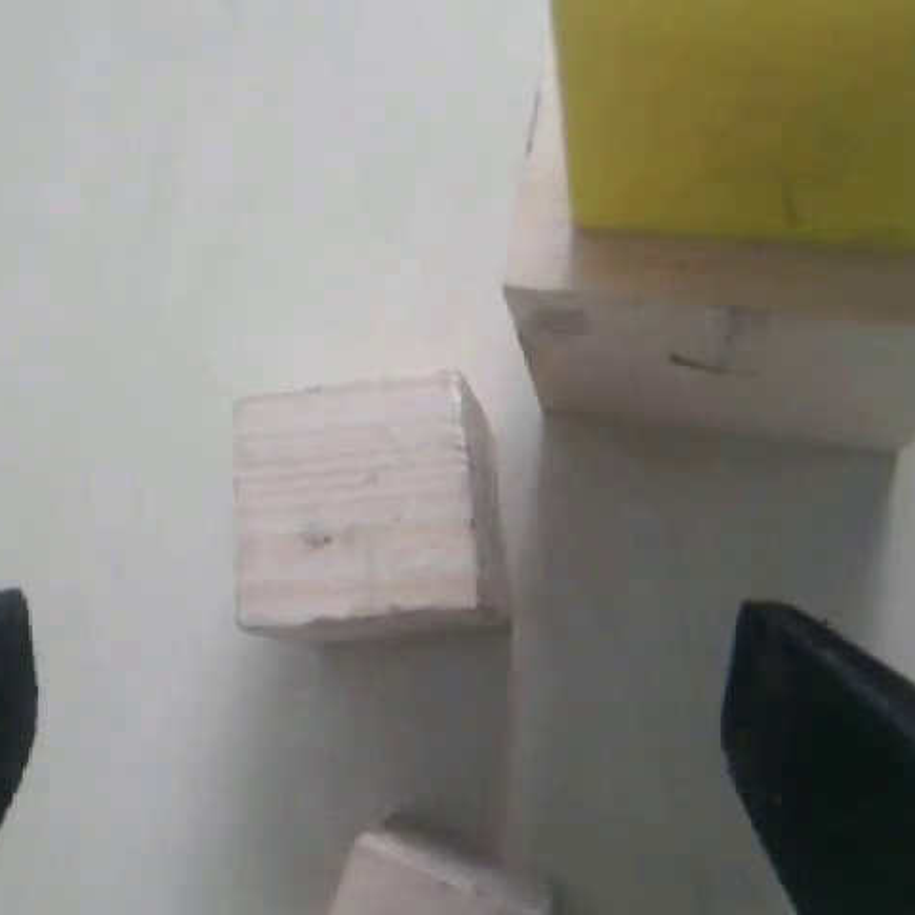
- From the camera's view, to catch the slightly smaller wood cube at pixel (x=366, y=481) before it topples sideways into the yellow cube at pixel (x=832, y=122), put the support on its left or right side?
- right
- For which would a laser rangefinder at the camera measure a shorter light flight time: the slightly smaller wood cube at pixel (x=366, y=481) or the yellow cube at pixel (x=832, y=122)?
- the yellow cube
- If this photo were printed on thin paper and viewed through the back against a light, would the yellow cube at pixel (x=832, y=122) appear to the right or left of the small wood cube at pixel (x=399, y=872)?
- left
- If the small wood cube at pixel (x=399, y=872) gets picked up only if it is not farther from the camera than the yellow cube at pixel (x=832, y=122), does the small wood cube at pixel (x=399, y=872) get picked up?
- no
